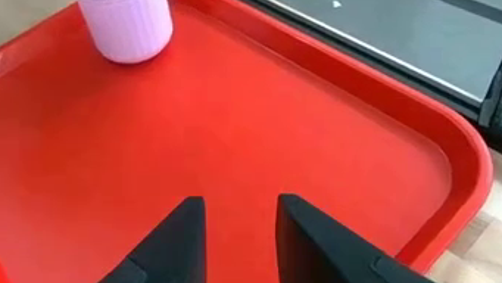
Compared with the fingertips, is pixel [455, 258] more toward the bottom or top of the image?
bottom
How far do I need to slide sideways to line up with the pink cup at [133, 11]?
left 6.9 cm
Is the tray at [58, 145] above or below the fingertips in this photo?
above
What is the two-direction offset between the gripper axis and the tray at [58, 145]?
left 13.9 cm; down 10.7 cm
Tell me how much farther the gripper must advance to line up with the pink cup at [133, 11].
34.9 cm
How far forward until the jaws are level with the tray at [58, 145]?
31.1 cm
